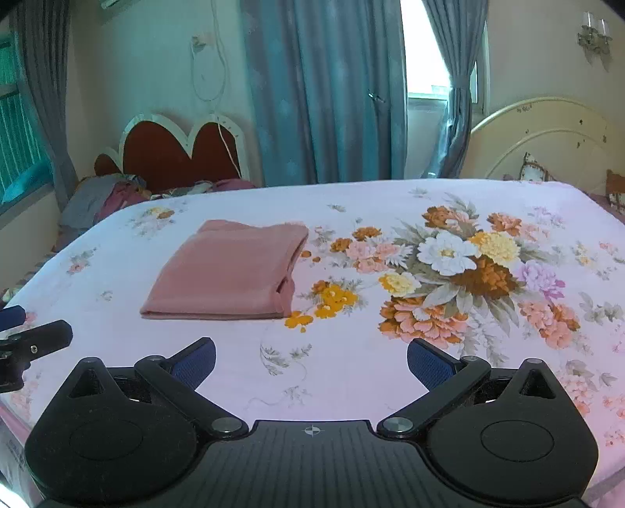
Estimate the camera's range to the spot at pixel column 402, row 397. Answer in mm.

approx. 286 mm

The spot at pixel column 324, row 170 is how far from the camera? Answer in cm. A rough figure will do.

approx. 164 cm

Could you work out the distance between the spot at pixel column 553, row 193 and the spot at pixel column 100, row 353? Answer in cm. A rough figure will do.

approx. 126 cm

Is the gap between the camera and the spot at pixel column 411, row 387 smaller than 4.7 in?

no

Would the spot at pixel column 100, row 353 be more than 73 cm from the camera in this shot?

no

